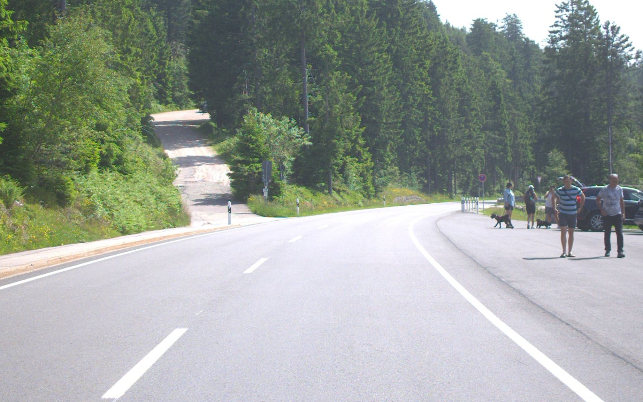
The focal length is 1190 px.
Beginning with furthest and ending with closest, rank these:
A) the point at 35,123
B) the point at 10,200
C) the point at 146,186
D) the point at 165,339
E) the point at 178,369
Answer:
the point at 146,186 → the point at 35,123 → the point at 10,200 → the point at 165,339 → the point at 178,369

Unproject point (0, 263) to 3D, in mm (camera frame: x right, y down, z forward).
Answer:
(-5960, 1146, 22186)

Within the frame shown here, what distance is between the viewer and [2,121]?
111ft

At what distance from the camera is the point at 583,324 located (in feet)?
43.1

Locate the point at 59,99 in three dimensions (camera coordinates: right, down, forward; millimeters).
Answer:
(-8362, -3214, 38038)

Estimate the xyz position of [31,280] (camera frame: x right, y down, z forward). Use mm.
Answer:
(-4609, 1256, 19014)

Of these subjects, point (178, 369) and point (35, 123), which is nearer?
point (178, 369)

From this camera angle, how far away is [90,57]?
39.1 metres

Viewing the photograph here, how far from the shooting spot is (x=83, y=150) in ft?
131

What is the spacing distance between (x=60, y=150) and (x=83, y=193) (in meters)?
1.67

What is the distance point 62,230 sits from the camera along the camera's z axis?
108ft

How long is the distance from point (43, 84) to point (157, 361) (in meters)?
31.9

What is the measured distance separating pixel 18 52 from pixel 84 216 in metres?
6.35

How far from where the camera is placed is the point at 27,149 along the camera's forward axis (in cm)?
3821

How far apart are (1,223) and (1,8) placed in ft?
38.1

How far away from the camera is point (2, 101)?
3573 cm

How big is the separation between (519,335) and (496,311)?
90.3 inches

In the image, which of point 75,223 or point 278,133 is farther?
point 278,133

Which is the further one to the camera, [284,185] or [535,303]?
[284,185]

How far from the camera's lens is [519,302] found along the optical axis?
15.5 m

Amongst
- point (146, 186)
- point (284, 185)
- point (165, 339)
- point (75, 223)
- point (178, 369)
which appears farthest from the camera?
point (284, 185)

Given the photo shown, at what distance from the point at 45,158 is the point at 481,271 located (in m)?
22.4

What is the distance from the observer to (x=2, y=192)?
106 feet
